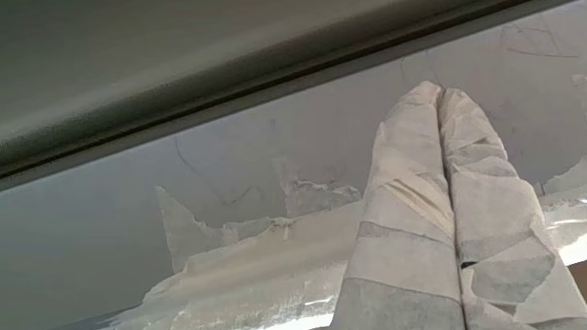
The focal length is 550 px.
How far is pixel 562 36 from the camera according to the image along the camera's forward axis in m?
0.15

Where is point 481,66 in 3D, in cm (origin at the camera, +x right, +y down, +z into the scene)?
(5.7, -3.0, 16.4)

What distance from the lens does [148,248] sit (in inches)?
8.14

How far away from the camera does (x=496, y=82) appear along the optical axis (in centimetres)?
16.3

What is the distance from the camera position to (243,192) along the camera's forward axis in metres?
0.19

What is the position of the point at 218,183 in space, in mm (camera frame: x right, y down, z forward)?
(-24, 6, 197)

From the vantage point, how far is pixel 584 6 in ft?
0.50

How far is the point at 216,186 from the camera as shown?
0.646 feet

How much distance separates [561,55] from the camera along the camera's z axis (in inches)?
6.14

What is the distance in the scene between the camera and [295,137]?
186 millimetres

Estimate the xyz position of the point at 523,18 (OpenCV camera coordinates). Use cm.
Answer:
(6.9, -4.4, 15.9)

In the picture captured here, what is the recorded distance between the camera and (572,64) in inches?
6.12
